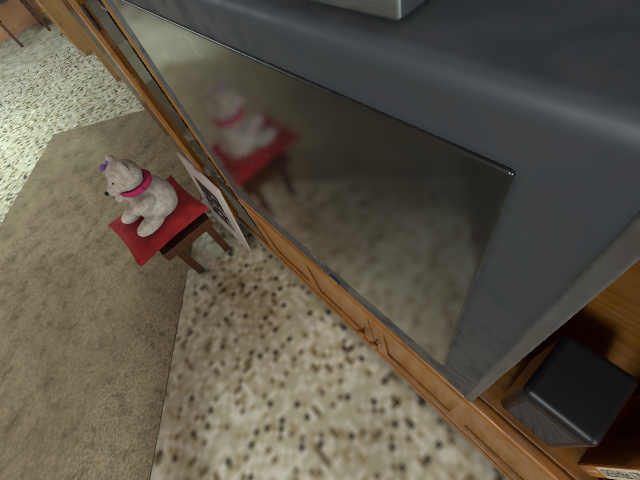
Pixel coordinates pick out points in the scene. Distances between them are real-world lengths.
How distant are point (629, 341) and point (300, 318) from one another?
92.7 cm

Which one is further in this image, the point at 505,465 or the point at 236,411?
the point at 236,411

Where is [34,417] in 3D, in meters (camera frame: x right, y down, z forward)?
(-1.122, 0.698, 1.295)

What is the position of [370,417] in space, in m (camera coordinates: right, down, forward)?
(0.159, 0.557, 1.035)

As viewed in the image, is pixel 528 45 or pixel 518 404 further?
pixel 518 404

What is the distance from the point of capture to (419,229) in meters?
0.298

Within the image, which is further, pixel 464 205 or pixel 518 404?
pixel 518 404

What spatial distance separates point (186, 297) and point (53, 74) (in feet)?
10.595

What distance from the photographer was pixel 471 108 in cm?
17.3

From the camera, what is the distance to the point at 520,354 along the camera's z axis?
12.69 inches

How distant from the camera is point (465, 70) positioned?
167mm

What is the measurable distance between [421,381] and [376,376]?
0.213 metres

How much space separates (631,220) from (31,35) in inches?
231.88

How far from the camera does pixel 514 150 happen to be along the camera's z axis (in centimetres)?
17.1

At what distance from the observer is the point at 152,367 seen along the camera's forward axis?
1292 mm

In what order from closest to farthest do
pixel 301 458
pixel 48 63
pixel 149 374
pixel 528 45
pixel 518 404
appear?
pixel 528 45 → pixel 518 404 → pixel 301 458 → pixel 149 374 → pixel 48 63

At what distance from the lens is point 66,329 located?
1.490 m

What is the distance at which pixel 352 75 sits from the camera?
0.226 meters

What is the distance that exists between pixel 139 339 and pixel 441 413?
46.61 inches

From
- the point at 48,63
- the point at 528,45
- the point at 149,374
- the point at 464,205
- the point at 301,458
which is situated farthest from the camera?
the point at 48,63

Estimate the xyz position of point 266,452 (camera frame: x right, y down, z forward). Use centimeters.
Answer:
(-17.0, 67.7, 105.0)

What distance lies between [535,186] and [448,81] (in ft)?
0.239

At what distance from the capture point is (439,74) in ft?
0.577
